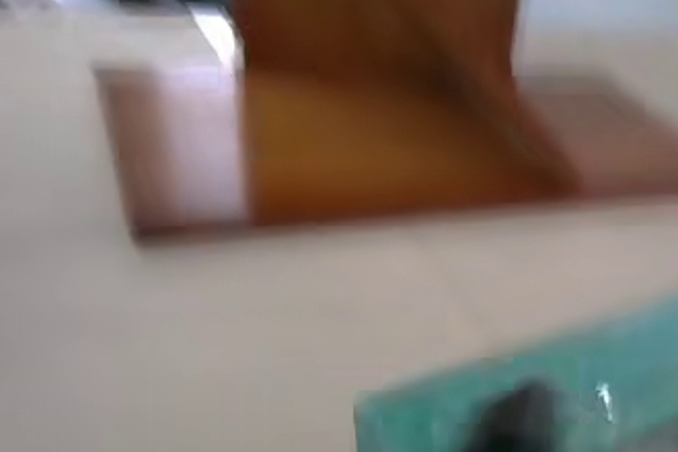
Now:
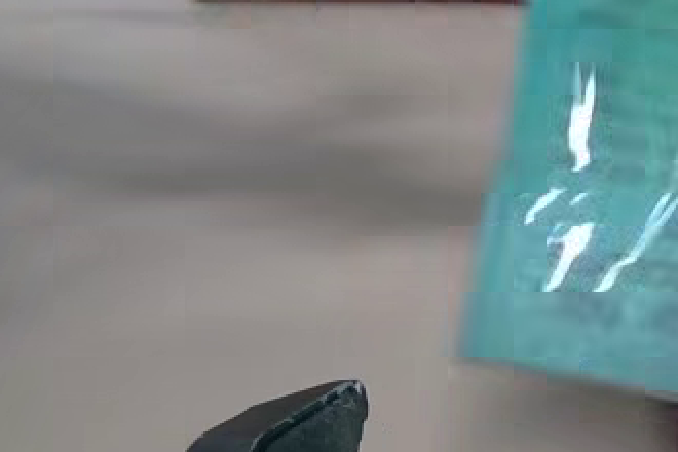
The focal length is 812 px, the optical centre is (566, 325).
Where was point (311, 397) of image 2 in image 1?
on the gripper
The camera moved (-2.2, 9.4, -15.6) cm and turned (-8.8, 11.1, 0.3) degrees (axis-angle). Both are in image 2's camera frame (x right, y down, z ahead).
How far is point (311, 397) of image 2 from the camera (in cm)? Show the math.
Match in image 1: it moves with the camera, so can't triangulate
Depth: about 9.2 cm
